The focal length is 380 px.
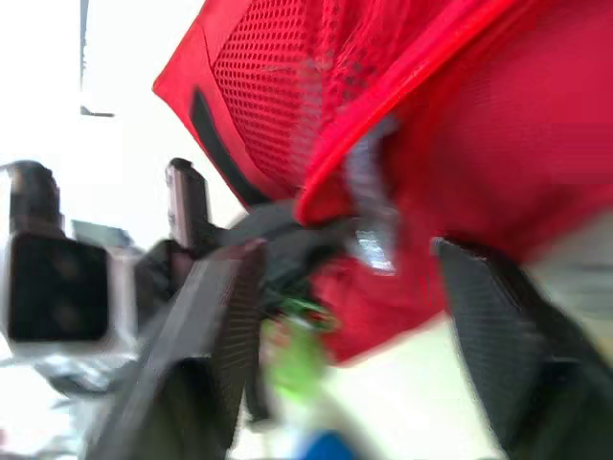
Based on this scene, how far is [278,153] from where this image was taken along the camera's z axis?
14.1 centimetres

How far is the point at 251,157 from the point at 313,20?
0.068m

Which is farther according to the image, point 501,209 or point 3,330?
point 3,330

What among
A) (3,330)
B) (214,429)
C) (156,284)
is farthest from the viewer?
(156,284)

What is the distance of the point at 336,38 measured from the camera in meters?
0.096

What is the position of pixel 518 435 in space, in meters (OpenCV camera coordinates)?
(0.037, 0.036, 0.066)

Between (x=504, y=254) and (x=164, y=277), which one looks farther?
(x=164, y=277)

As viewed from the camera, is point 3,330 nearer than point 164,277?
Yes

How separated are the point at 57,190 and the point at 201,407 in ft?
0.401

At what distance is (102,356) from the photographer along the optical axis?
139mm

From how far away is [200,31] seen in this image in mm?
161

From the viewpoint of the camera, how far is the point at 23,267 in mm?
118

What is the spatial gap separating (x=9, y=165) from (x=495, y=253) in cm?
15.9

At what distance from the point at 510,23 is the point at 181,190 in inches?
5.69

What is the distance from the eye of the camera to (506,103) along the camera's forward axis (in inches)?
2.88

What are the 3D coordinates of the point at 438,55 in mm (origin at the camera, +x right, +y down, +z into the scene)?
(22, -30, 63)

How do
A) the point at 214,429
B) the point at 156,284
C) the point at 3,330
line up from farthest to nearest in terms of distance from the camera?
the point at 156,284 → the point at 3,330 → the point at 214,429

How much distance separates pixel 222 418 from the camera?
0.209ft

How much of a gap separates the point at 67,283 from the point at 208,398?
9.6 centimetres

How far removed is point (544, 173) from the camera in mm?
75

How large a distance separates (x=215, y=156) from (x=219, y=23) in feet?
0.189

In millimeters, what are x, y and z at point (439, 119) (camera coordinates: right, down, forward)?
(28, -25, 81)

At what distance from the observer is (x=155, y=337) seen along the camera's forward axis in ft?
0.201
